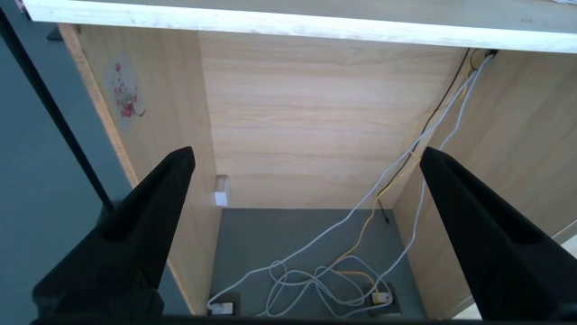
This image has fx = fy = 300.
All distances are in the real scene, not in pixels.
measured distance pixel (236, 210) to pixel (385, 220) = 23.2 inches
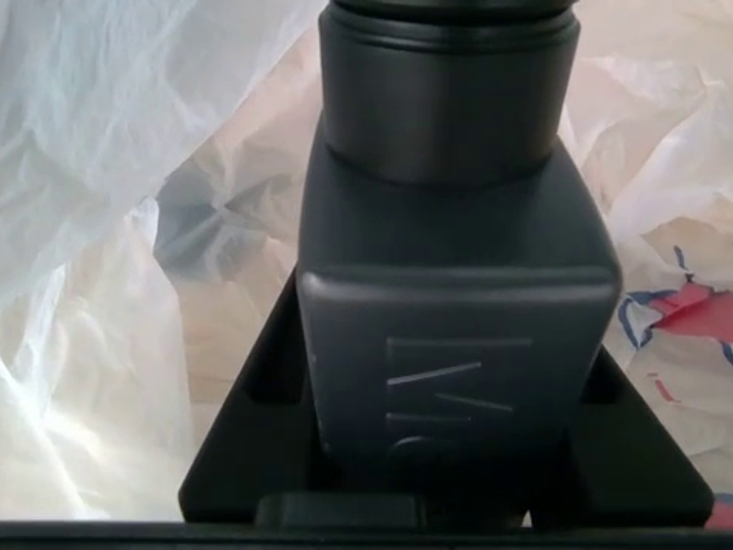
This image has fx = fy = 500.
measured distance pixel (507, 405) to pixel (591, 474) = 0.6 inches
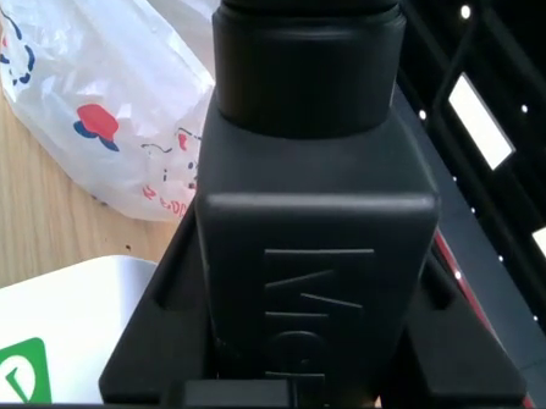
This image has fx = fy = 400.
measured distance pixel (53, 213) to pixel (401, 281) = 7.0 inches
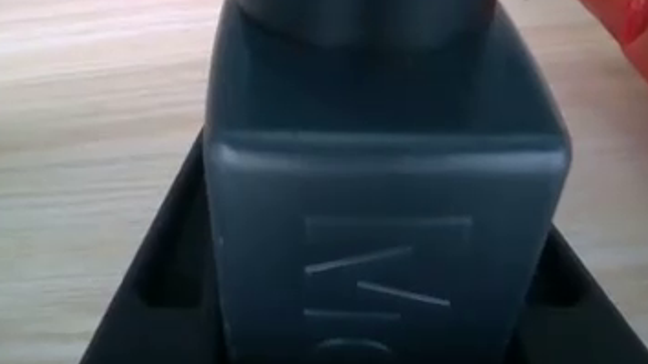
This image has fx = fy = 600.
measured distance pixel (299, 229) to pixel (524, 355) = 1.4 inches
